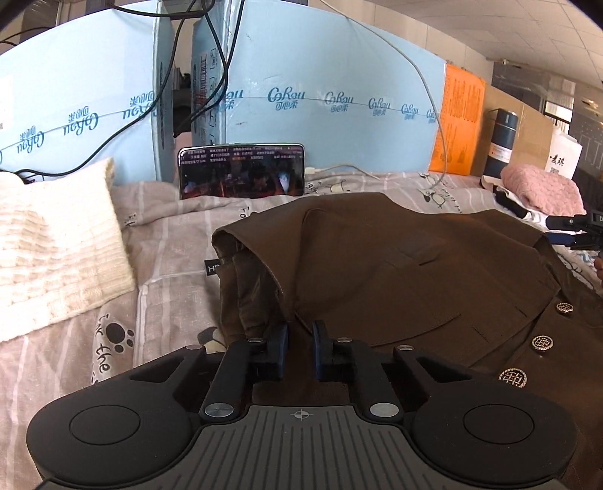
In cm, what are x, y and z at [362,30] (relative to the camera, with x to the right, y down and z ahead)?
(8.7, -33.4, 30.3)

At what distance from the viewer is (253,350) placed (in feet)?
0.30

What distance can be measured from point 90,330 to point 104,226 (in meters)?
0.10

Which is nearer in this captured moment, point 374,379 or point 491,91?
point 374,379

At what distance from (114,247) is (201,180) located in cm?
14.0

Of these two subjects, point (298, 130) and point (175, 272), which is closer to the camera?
point (175, 272)

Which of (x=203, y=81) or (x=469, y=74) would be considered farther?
(x=469, y=74)

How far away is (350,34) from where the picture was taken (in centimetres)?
29.8

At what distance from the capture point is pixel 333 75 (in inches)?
12.86

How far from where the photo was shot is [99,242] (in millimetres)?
192

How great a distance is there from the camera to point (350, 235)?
221mm

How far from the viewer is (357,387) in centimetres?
6.8

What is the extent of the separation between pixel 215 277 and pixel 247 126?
0.648 ft

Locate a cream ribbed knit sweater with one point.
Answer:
(56, 245)

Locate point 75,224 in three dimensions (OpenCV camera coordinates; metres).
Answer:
(-0.205, -0.032, 0.192)

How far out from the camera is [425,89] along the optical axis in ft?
1.40

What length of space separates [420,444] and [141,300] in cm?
19.2

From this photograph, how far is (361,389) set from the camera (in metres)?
0.07
